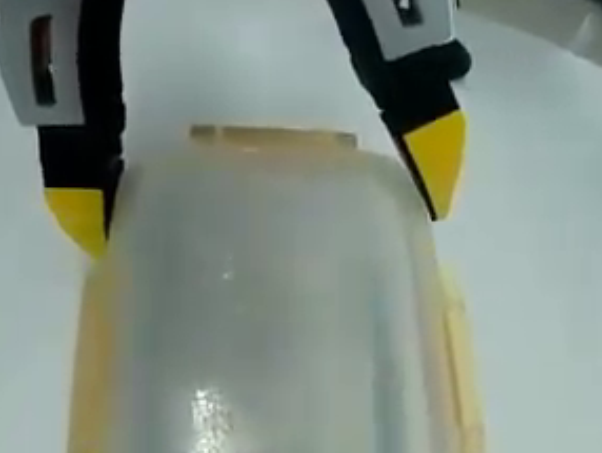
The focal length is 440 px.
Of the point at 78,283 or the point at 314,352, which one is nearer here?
the point at 314,352

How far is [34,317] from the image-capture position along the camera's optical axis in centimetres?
18.4

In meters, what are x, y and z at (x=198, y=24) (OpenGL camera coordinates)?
(-0.081, 0.174, -0.339)

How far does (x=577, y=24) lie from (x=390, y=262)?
3.50 meters

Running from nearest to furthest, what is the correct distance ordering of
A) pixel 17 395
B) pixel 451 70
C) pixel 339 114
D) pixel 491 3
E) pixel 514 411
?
pixel 451 70 → pixel 17 395 → pixel 514 411 → pixel 339 114 → pixel 491 3

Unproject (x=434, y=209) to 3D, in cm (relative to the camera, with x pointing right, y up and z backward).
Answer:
(4.9, 0.7, -15.7)

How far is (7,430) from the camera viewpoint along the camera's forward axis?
0.15 m

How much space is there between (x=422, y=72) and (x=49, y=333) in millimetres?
189

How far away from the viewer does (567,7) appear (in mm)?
2760

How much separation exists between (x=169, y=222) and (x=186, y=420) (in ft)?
0.27

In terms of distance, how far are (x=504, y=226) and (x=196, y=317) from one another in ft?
0.66

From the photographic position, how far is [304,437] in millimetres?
147

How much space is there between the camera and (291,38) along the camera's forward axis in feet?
1.12

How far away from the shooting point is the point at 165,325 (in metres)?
0.16

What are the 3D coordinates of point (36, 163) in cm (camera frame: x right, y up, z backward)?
(-15.9, 4.6, -23.6)

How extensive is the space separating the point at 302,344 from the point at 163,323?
0.179ft

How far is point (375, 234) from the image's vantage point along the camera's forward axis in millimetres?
194

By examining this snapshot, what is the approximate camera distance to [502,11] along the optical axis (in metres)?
2.21

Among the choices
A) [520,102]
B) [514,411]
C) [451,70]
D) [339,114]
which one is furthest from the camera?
[520,102]

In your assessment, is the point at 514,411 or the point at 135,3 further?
the point at 135,3

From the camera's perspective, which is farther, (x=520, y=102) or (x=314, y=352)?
(x=520, y=102)

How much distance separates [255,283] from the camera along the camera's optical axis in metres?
0.17

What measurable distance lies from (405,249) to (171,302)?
0.10 m
